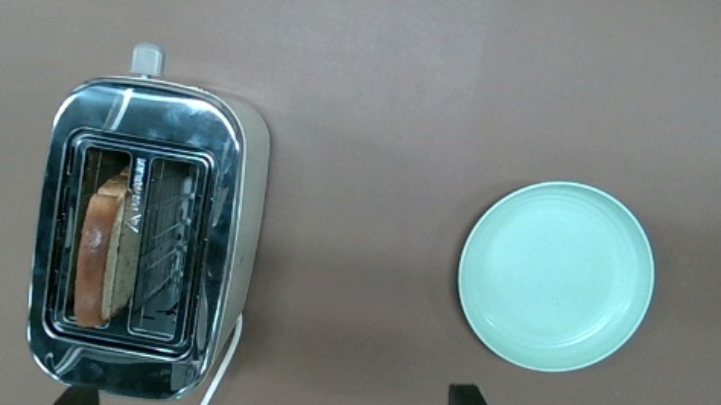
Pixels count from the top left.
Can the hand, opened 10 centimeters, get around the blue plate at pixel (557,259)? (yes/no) no
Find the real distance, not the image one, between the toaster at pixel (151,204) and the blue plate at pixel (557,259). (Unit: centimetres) approximately 41.7 centimeters
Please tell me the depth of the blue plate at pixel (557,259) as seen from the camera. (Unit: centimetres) approximately 61.5 centimeters
